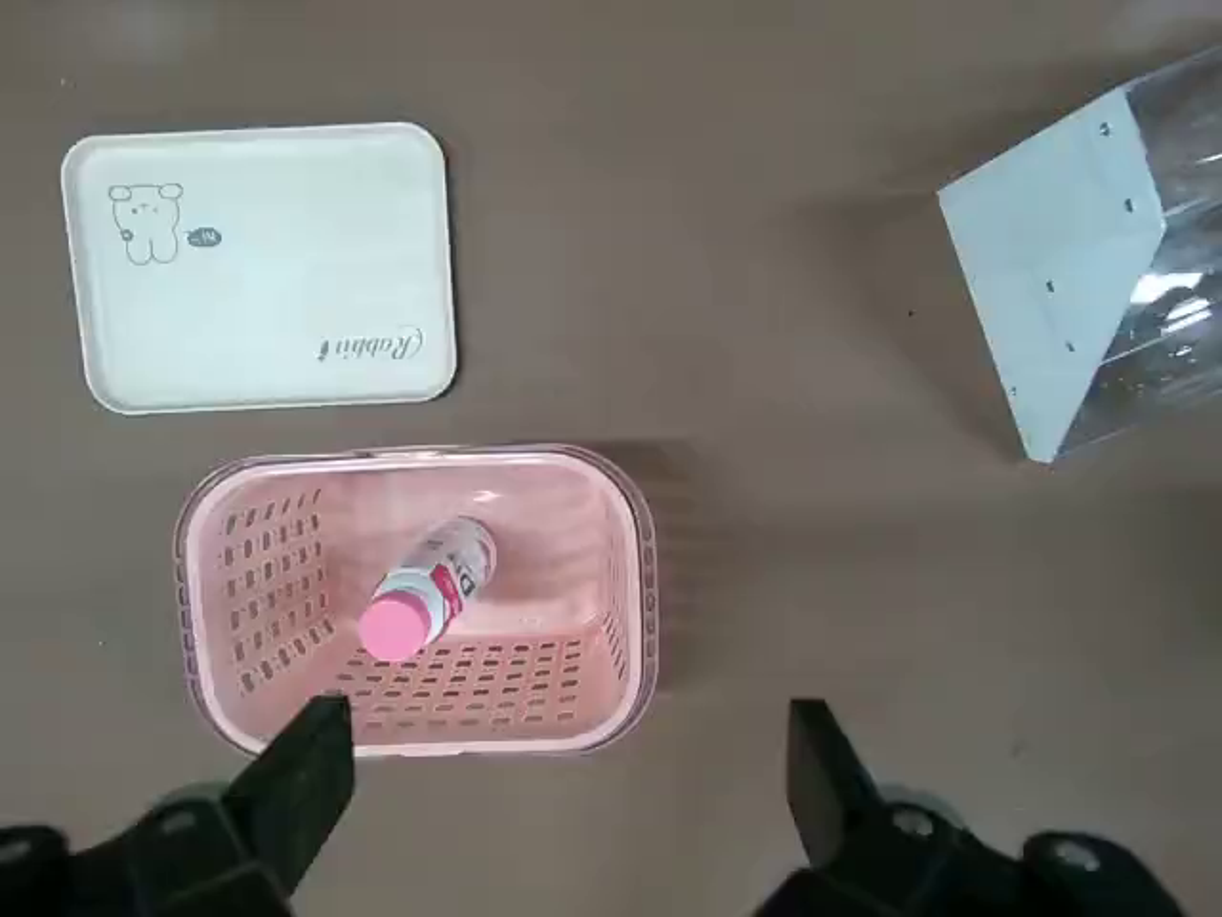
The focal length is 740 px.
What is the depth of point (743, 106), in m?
0.591
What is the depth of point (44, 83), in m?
0.590
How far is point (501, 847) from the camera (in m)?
0.665
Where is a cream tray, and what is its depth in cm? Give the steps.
Position in the image: (258, 264)
Endpoints: (71, 277), (451, 260)
Span in the image = sqrt((451 - 71)^2 + (277 - 260)^2) = 380 px
True span: about 31.5 cm
Distance from the camera = focal length * true span / span in the image = 740 * 31.5 / 380 = 61.3 cm
